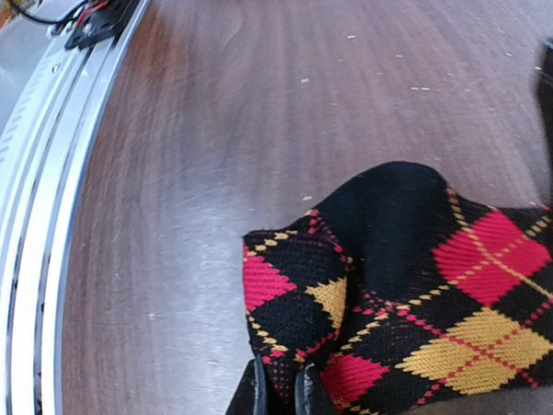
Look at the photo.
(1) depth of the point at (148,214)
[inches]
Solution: 5.5
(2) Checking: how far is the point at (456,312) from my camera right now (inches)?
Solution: 3.7
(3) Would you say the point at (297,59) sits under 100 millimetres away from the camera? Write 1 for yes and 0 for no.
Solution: 0
